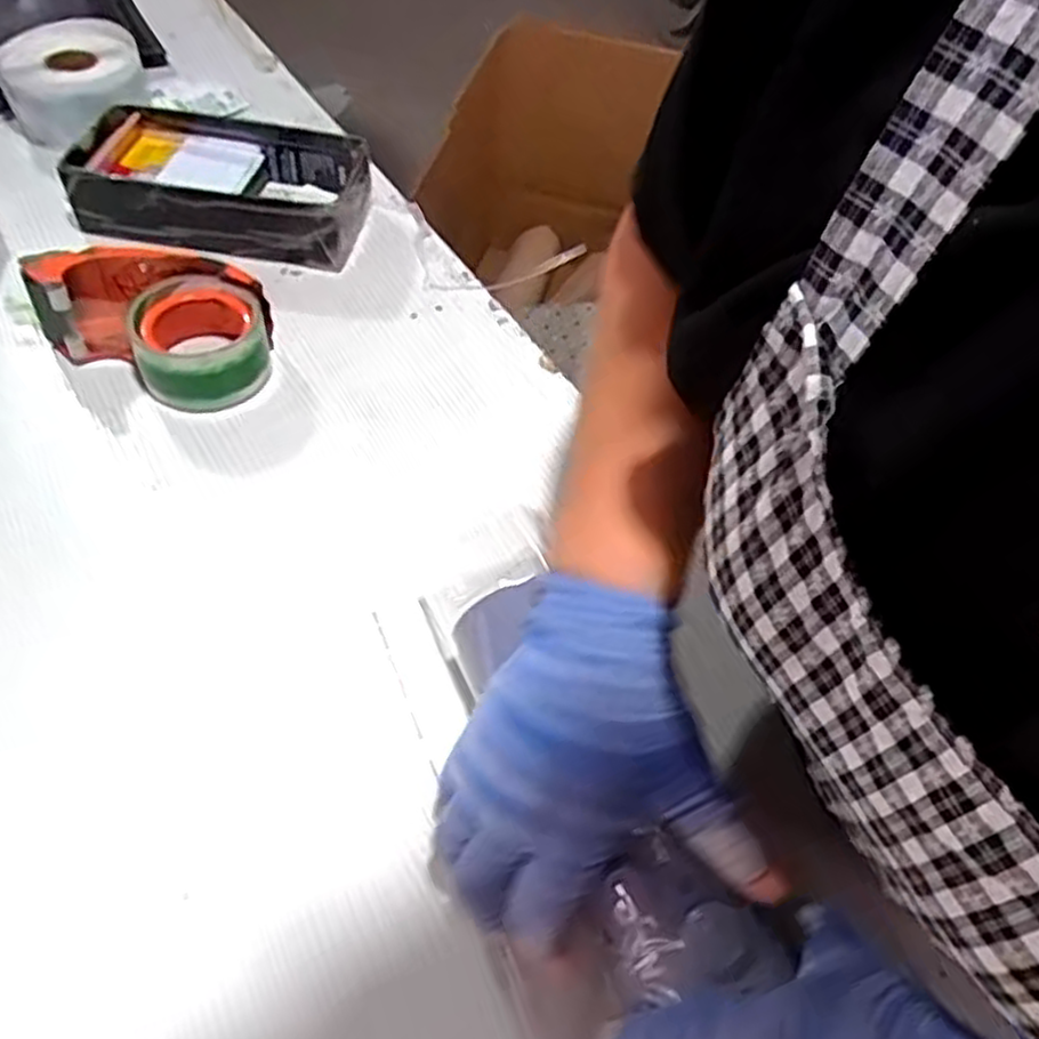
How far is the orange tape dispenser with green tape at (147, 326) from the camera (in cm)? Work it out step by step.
Edge pixels: (28, 298), (273, 324)
True span ~ 16.5 cm
Span in pixels = sqrt((273 - 28)**2 + (324 - 298)**2) = 246 px
Focal length ~ 840 px
Distance from the camera = focal length * true span / span in pixels = 840 * 16.5 / 246 = 56.3 cm
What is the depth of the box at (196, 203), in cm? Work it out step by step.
Edge pixels: (59, 160), (367, 207)
True span ~ 24.9 cm
Span in pixels = sqrt((367 - 59)**2 + (207 - 160)**2) = 312 px
Distance from the camera = focal length * true span / span in pixels = 840 * 24.9 / 312 = 67.0 cm
